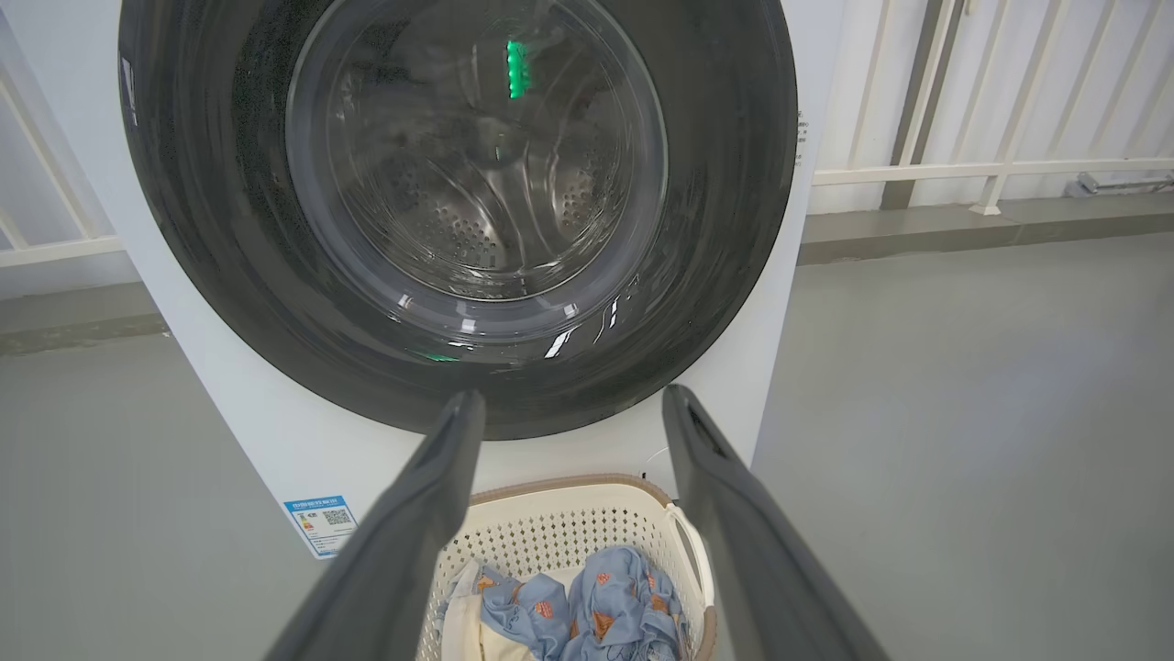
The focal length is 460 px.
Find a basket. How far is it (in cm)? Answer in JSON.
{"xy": [539, 524], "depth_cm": 52.3}
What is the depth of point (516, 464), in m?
0.526
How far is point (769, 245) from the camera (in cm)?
37.7
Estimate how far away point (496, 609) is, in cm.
45.0
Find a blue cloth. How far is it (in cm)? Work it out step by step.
Pixel: (524, 609)
Endpoints: (481, 610), (570, 620)
Size in pixels = sqrt((570 - 481)**2 + (620 - 610)**2) = 90 px
Physical size ~ 9.2 cm
Depth = focal length * physical size / size in pixels = 460 * 9.2 / 90 = 47.0 cm
